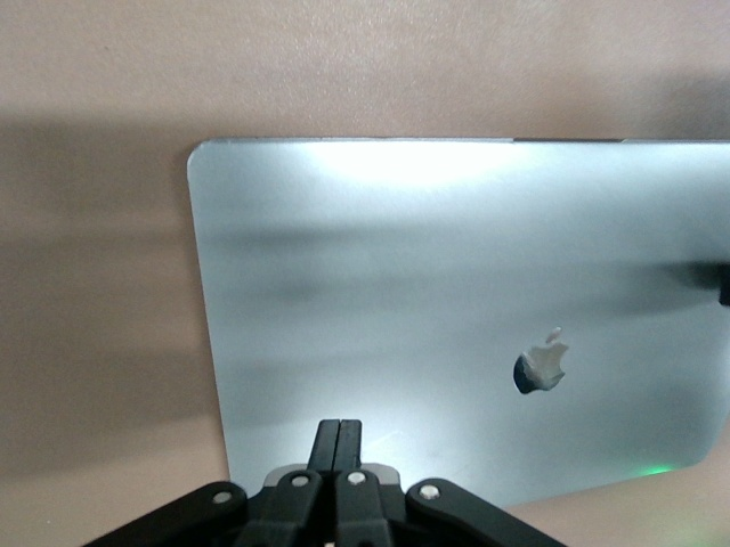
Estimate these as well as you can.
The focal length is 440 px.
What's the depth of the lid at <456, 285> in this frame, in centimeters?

20.6 cm

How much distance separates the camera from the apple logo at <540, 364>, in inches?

9.4 in

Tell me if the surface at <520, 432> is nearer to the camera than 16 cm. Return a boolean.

false

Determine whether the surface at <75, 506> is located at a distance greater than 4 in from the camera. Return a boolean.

true

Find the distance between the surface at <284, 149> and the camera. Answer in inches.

6.4 in

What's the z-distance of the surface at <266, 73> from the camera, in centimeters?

15.1 cm

